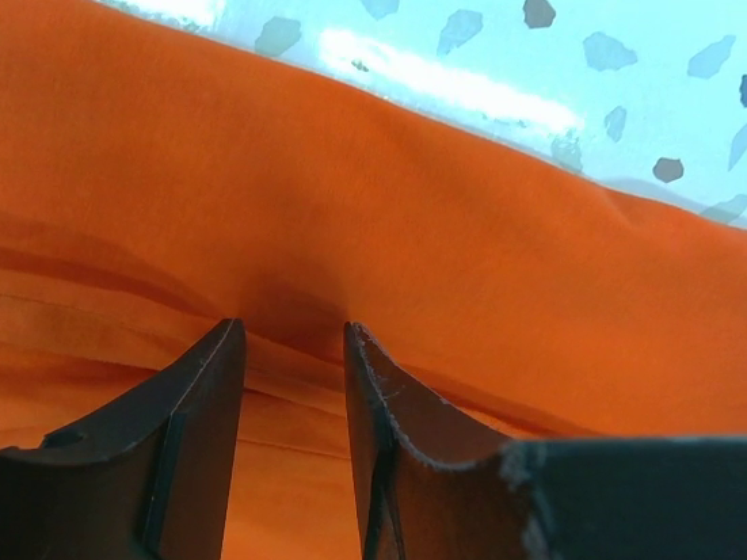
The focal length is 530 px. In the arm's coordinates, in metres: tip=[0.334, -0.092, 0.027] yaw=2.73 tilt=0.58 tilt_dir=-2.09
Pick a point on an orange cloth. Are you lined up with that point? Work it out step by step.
Orange cloth: pixel (106, 181)
Where the gripper would land: (292, 324)
Gap right in the image ~ -0.047 m
Gap up in the image ~ 0.044 m
Image right, in the arm's axes = (cos(yaw), sin(yaw)) = (cos(2.73), sin(2.73)) = (-0.916, 0.400)
Image up, in the arm's axes = (-sin(yaw), cos(yaw)) = (-0.400, -0.916)
Move = gap right * image right + gap up * image up = -0.047 * (-0.916, 0.400) + 0.044 * (-0.400, -0.916) = (0.025, -0.059) m
New position = tip + move = (0.334, -0.092) + (0.025, -0.059) = (0.359, -0.151) m
Distance to move = sqrt(0.025**2 + (-0.059)**2) = 0.064 m
Lined up (within 0.02 m)? 0.064 >= 0.02, so no
